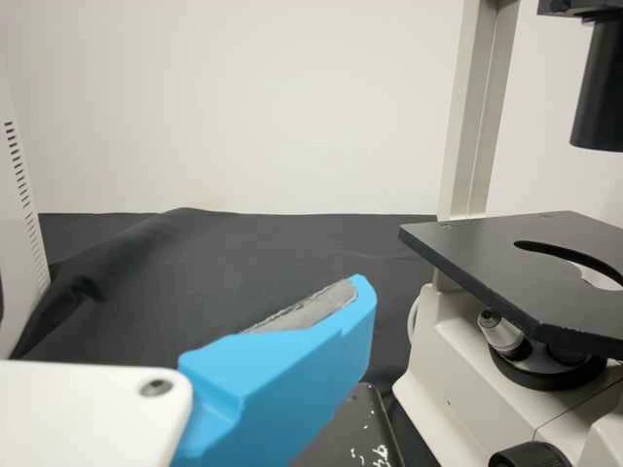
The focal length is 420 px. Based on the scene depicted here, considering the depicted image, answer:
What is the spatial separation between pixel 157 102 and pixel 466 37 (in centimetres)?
71.0

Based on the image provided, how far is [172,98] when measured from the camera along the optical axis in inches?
35.04

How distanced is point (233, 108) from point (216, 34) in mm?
141

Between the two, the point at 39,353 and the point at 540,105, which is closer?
the point at 39,353

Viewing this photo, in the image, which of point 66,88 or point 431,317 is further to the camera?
point 66,88

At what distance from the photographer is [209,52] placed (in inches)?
33.71

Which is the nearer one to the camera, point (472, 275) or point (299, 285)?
point (472, 275)

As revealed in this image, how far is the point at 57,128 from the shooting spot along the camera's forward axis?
91.9 cm

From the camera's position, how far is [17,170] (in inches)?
20.47

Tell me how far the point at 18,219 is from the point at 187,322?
9.19 inches

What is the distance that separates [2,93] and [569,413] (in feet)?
2.108

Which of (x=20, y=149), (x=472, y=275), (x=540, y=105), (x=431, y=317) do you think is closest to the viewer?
(x=472, y=275)

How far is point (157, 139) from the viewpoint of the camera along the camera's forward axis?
0.919 meters

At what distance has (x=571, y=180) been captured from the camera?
2.874 ft

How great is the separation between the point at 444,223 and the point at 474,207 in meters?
0.062

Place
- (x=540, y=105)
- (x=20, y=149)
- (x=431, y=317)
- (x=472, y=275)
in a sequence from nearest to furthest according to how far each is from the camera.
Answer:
1. (x=472, y=275)
2. (x=431, y=317)
3. (x=20, y=149)
4. (x=540, y=105)

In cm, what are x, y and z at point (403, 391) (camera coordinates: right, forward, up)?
(8.8, 41.3, -15.4)

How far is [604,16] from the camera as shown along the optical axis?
9.12 inches

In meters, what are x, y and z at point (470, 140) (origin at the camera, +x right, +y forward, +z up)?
(0.142, 0.383, 0.083)

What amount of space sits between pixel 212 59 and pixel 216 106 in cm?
9.0

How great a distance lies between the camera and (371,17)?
2.699 ft

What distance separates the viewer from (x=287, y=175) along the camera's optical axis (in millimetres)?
934

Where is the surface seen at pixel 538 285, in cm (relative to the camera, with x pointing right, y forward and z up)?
(13.7, 25.9, -3.2)
